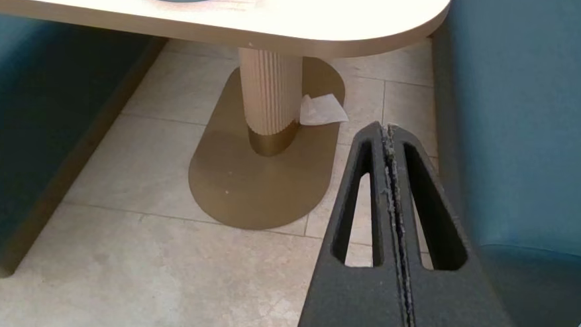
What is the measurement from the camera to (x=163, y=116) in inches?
52.72

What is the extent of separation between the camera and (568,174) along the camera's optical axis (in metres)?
0.609

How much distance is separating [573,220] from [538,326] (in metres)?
0.312

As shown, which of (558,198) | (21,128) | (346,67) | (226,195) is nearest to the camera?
(558,198)

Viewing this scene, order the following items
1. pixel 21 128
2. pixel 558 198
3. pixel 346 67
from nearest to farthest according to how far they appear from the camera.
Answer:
pixel 558 198, pixel 21 128, pixel 346 67

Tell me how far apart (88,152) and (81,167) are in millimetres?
45

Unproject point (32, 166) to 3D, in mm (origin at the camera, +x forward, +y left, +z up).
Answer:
(977, 547, -5)

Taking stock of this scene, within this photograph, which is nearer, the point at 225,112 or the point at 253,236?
the point at 253,236

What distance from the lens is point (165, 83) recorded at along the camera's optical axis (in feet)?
4.714

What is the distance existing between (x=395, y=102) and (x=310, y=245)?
601mm

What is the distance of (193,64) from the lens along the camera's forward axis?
1509mm

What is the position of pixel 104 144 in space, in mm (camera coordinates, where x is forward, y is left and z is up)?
(1269, 522, 55)

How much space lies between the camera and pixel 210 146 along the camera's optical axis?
1.266 metres

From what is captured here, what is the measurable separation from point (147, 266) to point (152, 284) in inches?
1.89

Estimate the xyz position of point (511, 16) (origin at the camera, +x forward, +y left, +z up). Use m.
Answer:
(0.918, -0.502, 0.338)

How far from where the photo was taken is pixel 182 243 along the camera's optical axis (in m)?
1.066

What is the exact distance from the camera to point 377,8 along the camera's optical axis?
40.9 centimetres

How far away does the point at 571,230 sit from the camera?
0.573 m

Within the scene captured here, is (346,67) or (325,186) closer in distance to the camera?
(325,186)

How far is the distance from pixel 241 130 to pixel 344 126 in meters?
0.315

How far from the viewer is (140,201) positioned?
44.99 inches
